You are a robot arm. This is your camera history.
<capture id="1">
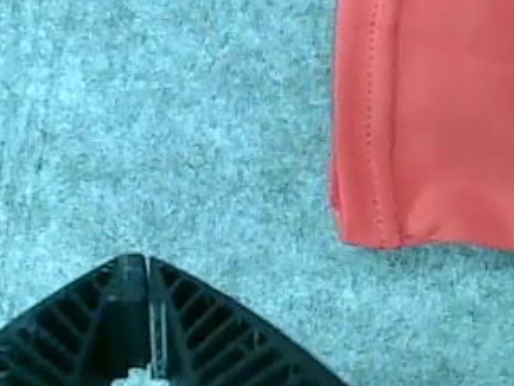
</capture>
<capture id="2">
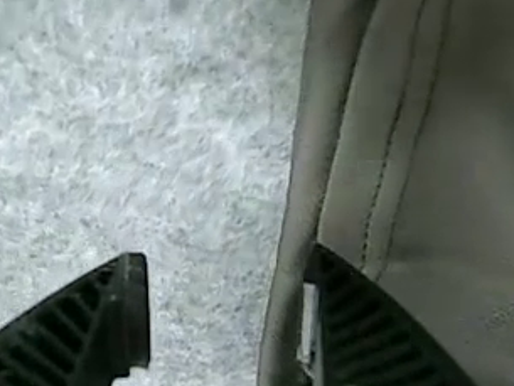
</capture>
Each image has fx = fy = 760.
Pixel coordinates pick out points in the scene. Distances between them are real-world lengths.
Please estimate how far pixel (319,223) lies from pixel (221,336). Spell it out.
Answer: Five centimetres.
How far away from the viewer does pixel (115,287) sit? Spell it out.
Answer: Twelve centimetres.
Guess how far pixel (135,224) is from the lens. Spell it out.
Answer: Seventeen centimetres.
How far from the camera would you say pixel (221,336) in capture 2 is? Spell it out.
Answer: Nineteen centimetres.
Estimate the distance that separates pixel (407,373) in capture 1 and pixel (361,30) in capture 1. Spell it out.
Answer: Ten centimetres.
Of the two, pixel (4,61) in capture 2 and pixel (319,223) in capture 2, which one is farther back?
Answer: Pixel (319,223) in capture 2.
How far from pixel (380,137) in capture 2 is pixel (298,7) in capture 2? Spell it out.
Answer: Three centimetres.
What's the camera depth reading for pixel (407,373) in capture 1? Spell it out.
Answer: Twenty-three centimetres.
